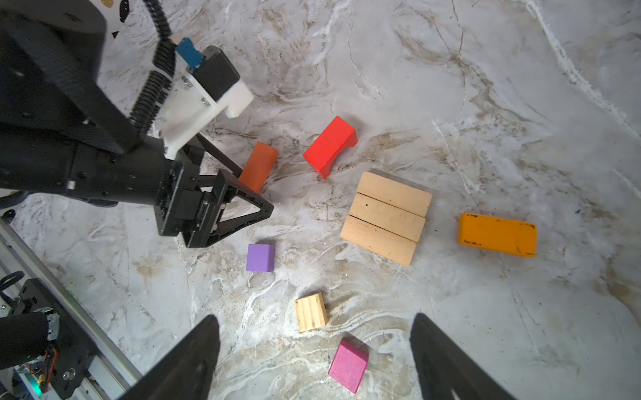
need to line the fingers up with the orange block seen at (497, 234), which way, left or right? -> Right.
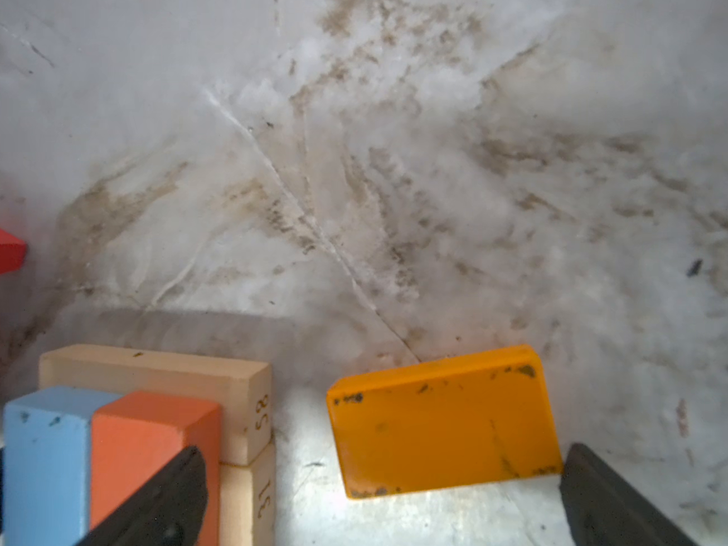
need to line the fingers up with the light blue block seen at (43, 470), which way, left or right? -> Left.
